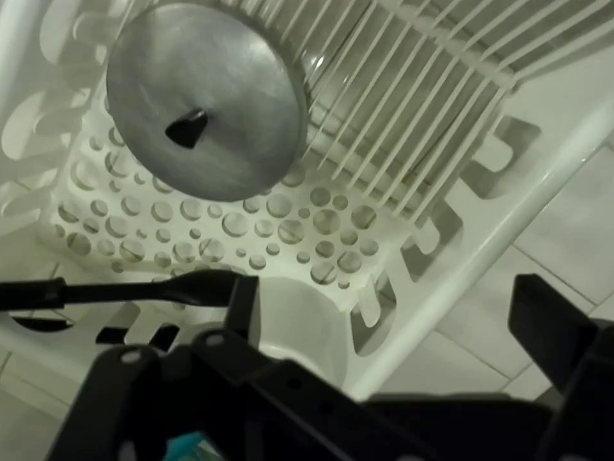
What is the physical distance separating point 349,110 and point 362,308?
173mm

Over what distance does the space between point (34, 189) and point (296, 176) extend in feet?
0.76

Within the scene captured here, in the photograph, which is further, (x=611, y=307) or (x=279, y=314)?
(x=611, y=307)

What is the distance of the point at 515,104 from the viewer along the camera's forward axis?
355 millimetres

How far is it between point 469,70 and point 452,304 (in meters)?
0.18

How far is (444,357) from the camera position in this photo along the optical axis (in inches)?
18.67

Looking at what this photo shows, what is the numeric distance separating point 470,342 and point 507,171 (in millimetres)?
211

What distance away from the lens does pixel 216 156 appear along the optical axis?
36.8cm

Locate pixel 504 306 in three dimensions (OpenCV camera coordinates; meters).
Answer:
(0.186, 0.072, 0.445)

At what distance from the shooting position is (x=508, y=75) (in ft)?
1.20

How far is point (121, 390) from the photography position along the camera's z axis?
95 millimetres

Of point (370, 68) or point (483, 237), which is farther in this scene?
point (370, 68)

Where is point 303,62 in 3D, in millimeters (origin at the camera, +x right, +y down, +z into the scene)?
(-3, -135, 378)

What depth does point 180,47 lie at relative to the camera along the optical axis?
1.064 ft

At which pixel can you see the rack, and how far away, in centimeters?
[499,227], 29.4 centimeters

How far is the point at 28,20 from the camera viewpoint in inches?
11.01

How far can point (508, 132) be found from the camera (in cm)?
34.3

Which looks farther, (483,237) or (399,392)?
(399,392)
